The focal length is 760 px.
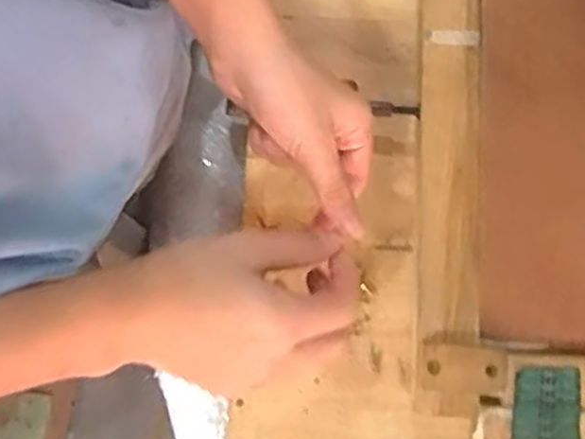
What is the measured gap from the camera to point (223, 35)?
44.3 centimetres

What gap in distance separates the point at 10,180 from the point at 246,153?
0.843 feet

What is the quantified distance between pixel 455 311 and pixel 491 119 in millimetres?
148

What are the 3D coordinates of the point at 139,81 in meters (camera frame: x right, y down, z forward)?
(-0.080, -0.073, 0.397)

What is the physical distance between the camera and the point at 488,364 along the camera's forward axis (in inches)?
21.10

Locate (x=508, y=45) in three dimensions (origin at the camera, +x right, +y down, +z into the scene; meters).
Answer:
(0.169, -0.136, 0.570)

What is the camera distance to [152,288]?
420 millimetres

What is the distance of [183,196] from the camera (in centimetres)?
64.2

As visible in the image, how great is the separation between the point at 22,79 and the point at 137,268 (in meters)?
0.139

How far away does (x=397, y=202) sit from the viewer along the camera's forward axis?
607 mm

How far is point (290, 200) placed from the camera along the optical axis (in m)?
0.609

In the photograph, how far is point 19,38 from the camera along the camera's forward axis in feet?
0.956

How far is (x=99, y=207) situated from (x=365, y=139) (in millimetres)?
173

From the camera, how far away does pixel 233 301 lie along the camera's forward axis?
0.424 meters

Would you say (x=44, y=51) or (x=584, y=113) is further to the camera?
(x=584, y=113)

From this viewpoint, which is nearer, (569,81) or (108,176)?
(108,176)

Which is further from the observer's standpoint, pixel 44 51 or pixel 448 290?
pixel 448 290

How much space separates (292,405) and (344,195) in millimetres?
195

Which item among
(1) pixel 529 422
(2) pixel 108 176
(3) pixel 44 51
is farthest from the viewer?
(1) pixel 529 422

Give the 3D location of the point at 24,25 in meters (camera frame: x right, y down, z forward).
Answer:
(-0.101, -0.074, 0.287)

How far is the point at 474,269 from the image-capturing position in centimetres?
55.5

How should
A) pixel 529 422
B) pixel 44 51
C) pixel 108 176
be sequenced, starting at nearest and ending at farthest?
pixel 44 51 → pixel 108 176 → pixel 529 422

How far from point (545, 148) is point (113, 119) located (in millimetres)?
324
